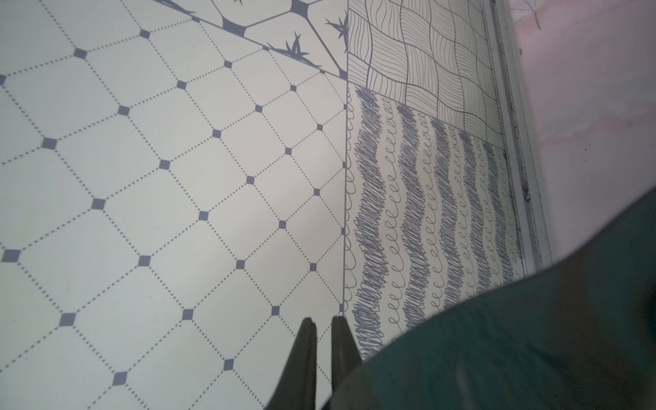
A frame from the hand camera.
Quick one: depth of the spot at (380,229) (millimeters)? 224mm
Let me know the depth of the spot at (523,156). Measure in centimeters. 34.8cm
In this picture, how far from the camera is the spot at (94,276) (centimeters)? 13.0cm
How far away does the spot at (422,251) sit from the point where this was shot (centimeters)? 24.3cm
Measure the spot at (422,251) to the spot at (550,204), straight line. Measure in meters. 0.177m
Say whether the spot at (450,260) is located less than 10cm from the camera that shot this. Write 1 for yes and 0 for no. 0
